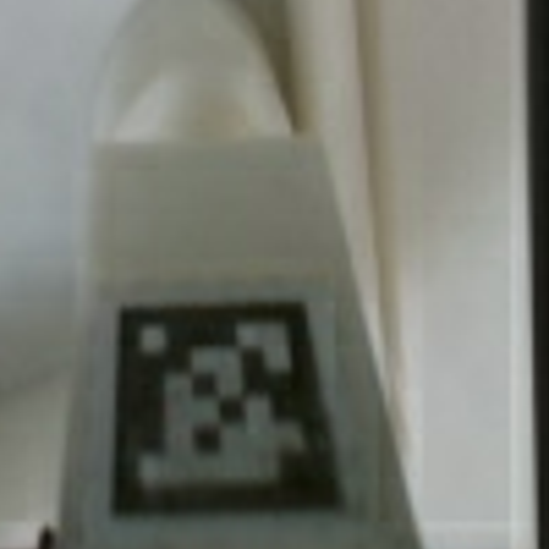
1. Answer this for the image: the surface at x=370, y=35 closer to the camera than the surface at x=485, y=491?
Yes.
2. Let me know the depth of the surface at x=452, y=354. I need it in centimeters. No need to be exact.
Approximately 14 cm.
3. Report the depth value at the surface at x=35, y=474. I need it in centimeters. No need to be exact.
Approximately 14 cm.
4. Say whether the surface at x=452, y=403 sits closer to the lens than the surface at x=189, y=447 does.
No.
